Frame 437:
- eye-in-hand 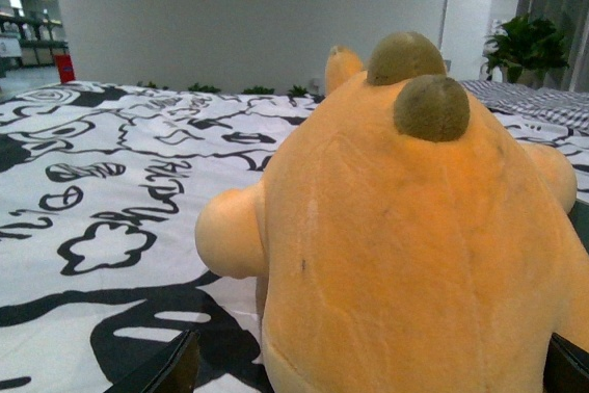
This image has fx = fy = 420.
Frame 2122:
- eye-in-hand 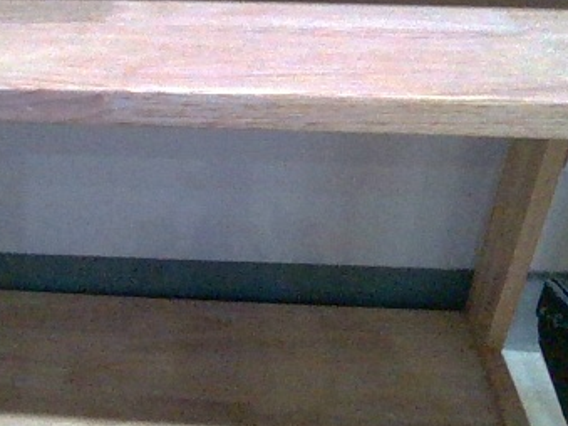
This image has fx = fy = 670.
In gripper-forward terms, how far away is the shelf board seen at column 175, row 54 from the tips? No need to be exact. 22 cm
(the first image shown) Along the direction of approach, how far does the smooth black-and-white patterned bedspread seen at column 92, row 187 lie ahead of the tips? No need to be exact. 31 cm
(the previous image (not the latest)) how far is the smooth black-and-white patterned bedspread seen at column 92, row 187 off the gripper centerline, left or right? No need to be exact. 25 cm left
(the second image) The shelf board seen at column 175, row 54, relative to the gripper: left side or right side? left
